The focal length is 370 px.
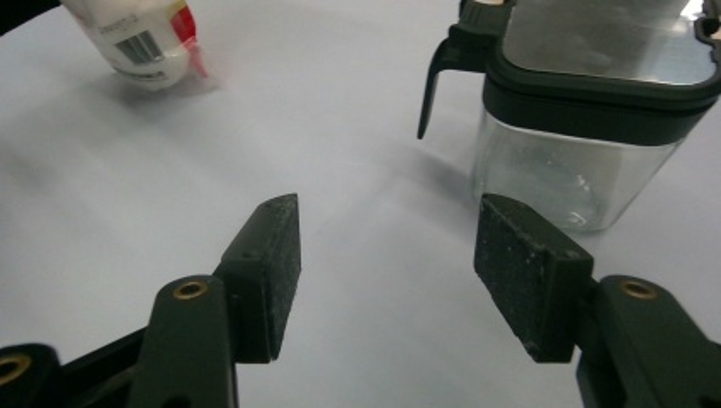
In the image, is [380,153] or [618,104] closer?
[618,104]

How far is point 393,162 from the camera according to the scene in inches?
8.91

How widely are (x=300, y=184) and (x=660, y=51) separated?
0.580ft

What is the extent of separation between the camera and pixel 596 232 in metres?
0.182

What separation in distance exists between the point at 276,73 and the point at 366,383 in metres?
0.240

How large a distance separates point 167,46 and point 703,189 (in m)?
0.334

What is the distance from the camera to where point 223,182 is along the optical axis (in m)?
0.237

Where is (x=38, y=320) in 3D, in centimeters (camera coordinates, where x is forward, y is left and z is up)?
(19.9, 17.4, -6.3)

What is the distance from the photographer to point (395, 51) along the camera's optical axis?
291 mm

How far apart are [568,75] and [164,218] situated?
0.733 feet

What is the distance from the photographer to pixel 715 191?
18.3 cm

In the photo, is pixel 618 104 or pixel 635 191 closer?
pixel 618 104

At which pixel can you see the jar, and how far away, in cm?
[587,109], 12.4 cm

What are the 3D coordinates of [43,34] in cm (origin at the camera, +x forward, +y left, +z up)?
(39.9, 34.4, 18.4)

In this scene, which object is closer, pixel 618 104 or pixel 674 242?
pixel 618 104

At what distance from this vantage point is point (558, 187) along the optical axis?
0.537ft

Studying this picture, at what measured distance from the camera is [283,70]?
299 mm

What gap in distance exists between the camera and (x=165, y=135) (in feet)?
0.899
